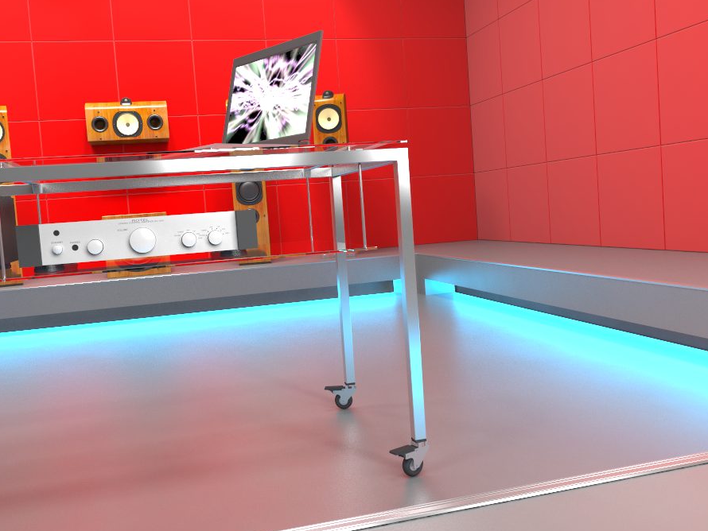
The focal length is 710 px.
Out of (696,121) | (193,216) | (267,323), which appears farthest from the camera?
(267,323)

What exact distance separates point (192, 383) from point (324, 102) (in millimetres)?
2465

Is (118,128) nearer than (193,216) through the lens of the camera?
No

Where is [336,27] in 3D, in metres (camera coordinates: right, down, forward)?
(-0.13, -1.68, 4.93)

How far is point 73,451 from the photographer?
1.76 m

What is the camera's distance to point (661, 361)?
2.30 m

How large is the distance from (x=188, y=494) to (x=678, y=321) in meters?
1.59

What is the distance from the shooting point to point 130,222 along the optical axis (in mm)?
1323

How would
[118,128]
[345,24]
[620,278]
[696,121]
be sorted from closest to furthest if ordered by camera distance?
[620,278] → [696,121] → [118,128] → [345,24]

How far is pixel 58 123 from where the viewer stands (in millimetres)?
4463

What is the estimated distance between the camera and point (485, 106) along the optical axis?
502cm

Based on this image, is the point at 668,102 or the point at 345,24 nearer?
the point at 668,102

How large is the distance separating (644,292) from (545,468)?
1.12 m

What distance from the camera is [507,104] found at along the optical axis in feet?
15.5

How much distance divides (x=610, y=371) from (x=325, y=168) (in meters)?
1.09

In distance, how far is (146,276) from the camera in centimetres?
402

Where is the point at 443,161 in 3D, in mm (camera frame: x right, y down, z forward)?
(660, -768, 5215)

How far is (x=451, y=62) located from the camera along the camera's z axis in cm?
519

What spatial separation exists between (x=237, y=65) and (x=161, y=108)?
278 cm

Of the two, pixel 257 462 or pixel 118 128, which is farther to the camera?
pixel 118 128

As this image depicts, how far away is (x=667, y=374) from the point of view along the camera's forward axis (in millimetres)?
2131

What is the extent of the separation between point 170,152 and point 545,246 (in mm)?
3229

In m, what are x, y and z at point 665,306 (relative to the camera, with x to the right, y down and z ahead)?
(1.00, 0.13, 2.29)
